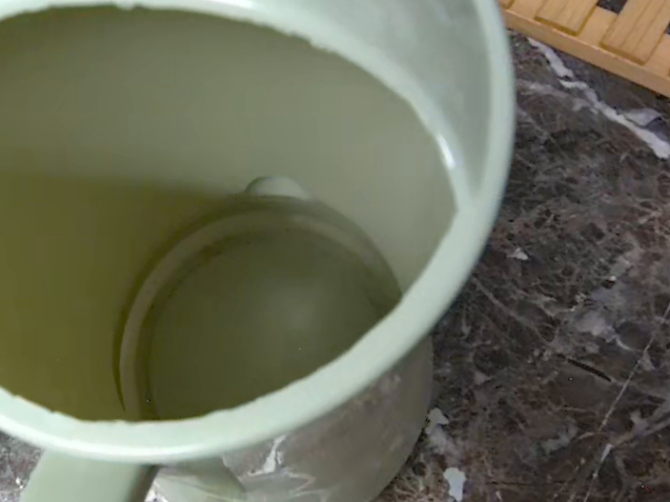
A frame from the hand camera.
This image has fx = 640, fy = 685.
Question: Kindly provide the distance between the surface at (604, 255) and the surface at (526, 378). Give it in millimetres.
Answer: around 62 millimetres

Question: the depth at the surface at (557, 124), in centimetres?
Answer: around 33.9 centimetres

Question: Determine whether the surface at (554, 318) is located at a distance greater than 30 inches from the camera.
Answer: no

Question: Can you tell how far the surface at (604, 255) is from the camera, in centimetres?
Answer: around 31.8 centimetres

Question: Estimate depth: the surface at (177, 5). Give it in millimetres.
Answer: around 82 millimetres

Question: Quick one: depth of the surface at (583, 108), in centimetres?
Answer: around 34.2 centimetres

